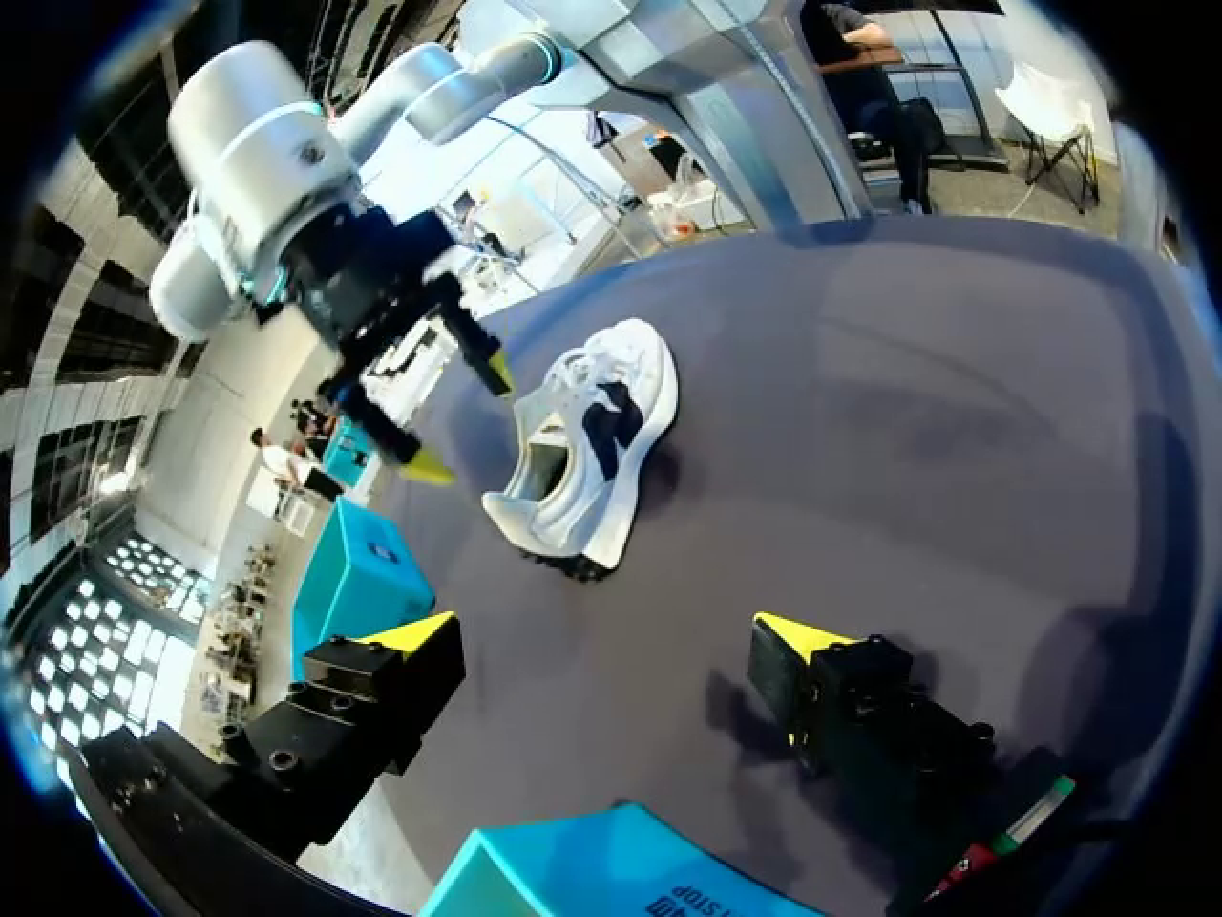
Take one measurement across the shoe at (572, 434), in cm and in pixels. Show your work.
True size: about 13.2 cm
Endpoints: (514, 412), (644, 462)
Size in the image = sqrt((644 - 514)^2 + (462 - 412)^2) = 139 px
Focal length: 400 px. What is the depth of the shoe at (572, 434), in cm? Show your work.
Distance = focal length * true size / size in the image = 400 * 13.2 / 139 = 38.0 cm
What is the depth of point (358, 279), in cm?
16.1
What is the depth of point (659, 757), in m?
0.237
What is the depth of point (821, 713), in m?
0.062
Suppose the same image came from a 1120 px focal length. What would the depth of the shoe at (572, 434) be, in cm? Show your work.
Distance = focal length * true size / size in the image = 1120 * 13.2 / 139 = 106.4 cm
